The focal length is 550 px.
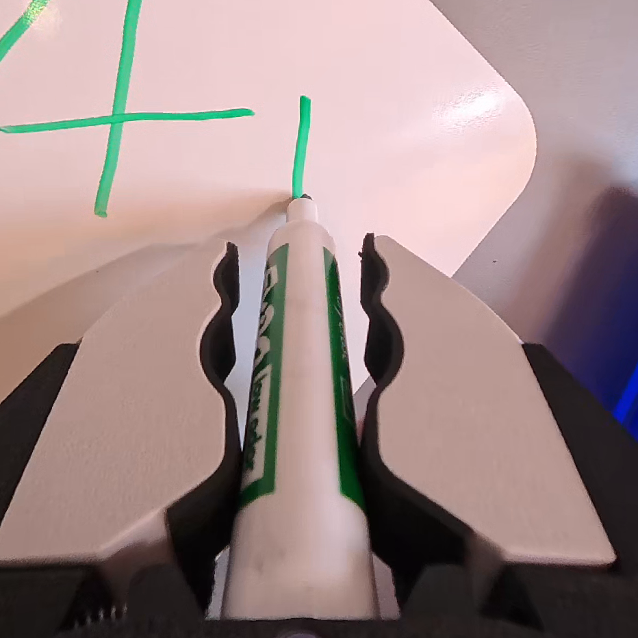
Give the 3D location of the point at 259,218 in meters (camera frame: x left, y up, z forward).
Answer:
(0.018, 0.030, 0.159)

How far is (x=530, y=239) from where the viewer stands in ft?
0.589

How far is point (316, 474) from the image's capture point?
0.073 metres

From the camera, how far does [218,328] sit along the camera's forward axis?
0.327 ft

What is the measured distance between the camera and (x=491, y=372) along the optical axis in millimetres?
89

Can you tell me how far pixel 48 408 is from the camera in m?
0.081

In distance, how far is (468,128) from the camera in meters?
0.165

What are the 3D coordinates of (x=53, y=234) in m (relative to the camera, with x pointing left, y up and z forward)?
(0.074, 0.024, 0.148)

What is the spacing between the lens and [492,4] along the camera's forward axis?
15.8 cm

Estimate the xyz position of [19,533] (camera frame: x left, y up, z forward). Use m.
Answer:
(0.035, -0.025, 0.065)

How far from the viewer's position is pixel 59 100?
0.140m

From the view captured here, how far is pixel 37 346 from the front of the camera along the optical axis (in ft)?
0.507
